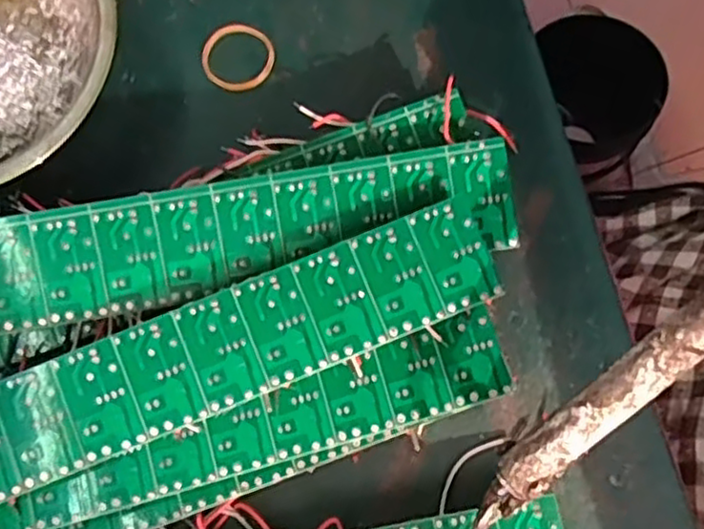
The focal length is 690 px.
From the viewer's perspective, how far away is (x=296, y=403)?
23.3 centimetres

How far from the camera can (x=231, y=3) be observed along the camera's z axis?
31.1 centimetres

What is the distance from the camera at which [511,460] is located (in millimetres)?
189

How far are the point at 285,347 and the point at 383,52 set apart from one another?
5.73 inches

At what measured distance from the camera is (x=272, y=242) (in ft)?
0.782

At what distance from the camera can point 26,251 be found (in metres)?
0.233

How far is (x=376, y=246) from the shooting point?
0.227 m

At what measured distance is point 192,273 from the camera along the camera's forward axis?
0.237 meters

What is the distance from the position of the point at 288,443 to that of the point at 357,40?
6.86 inches

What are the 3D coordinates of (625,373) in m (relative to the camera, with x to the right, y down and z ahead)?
(0.071, 0.028, 0.180)

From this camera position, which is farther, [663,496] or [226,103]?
[226,103]

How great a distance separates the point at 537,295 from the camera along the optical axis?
26.7cm

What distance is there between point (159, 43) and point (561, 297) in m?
0.205

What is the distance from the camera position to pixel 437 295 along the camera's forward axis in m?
0.225

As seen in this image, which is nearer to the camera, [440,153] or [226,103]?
[440,153]

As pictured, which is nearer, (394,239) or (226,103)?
(394,239)

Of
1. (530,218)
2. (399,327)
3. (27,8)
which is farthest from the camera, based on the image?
(27,8)

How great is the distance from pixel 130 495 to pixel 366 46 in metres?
0.202

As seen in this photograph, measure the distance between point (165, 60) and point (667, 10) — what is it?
117.1cm

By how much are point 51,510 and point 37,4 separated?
8.65 inches

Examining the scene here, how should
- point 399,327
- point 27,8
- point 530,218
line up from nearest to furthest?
point 399,327 → point 530,218 → point 27,8

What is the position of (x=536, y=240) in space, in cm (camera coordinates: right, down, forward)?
(7.2, -1.0, 27.1)

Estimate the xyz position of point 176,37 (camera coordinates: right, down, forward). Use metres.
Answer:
(-0.079, -0.102, 0.310)
